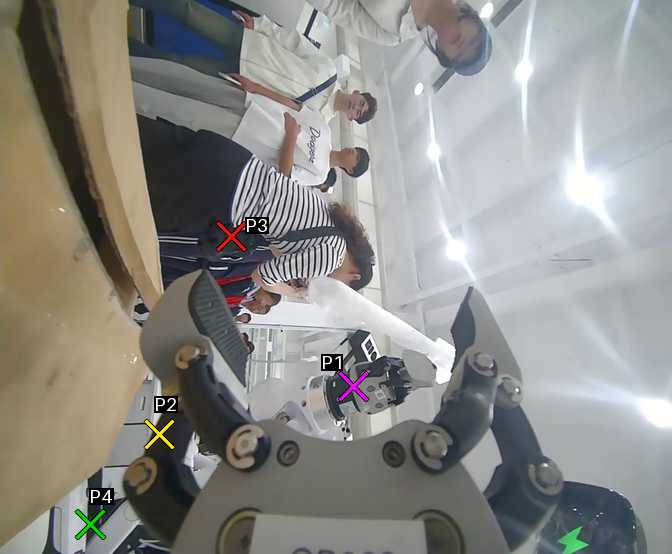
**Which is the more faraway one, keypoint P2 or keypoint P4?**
Between keypoint P4 and keypoint P2, the one that lies farther from the camera is keypoint P4.

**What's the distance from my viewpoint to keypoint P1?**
From the lens, keypoint P1 is about 34.3 cm away.

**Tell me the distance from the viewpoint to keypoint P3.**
Along the camera's viewing axis, keypoint P3 is 82.2 cm out.

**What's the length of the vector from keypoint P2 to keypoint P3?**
Measured point to point, keypoint P2 and keypoint P3 are 83.0 cm apart.

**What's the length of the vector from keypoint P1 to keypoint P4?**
Keypoint P1 and keypoint P4 sit about 193.9 cm from each other.

